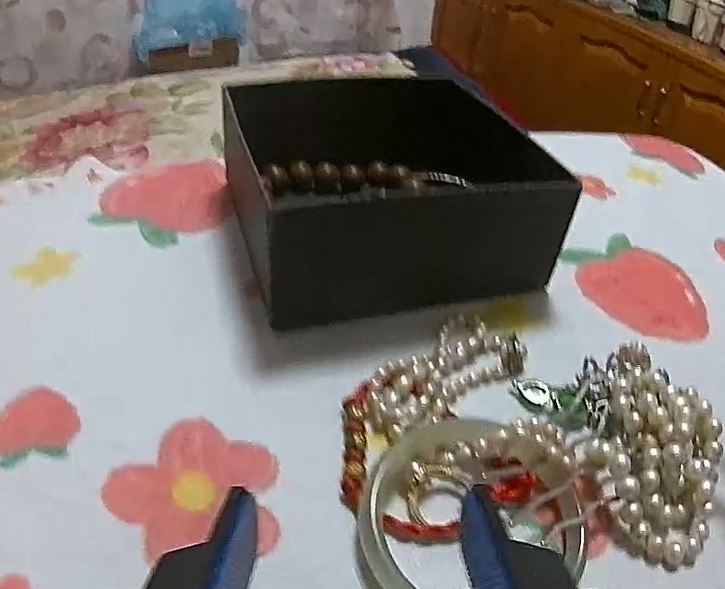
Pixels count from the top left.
> Of the two, pixel (x=269, y=451) and pixel (x=720, y=122), which is closest to the camera?
Pixel (x=269, y=451)
> Tell me how far into the scene the black open box at pixel (x=417, y=249) sits, measured from the camera.
8.3in
> Where along the depth axis is pixel (x=445, y=386), counting from the camera?
8.0in
> Any idea how far the black open box at pixel (x=417, y=249) is from pixel (x=215, y=200)?
5.1in
> how far pixel (x=560, y=98) from pixel (x=445, y=386)
66.9in
